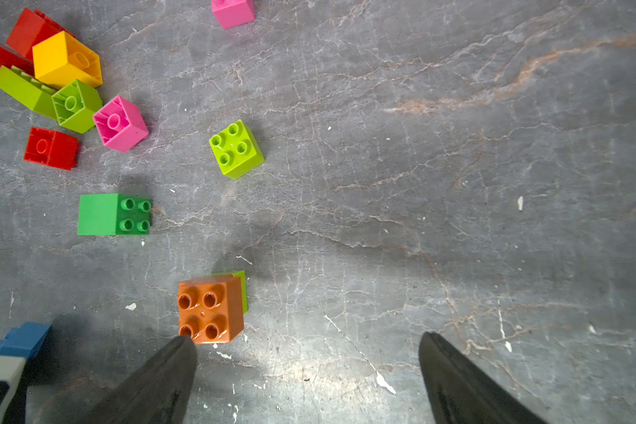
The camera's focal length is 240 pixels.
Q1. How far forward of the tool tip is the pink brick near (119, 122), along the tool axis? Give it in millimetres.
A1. 155 mm

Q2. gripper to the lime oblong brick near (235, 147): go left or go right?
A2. Left

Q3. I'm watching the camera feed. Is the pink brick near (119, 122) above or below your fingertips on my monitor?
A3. Above

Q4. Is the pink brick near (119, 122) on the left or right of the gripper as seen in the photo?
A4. Left

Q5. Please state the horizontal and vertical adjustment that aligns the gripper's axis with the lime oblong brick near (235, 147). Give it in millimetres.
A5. Left 59 mm, up 46 mm

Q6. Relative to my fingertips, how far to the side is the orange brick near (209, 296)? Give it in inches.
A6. Left 2.3 in

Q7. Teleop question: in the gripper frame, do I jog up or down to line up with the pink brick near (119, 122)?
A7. Up

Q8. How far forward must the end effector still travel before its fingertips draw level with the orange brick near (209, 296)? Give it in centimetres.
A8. 4.1 cm

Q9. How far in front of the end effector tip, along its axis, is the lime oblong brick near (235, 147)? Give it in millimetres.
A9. 125 mm

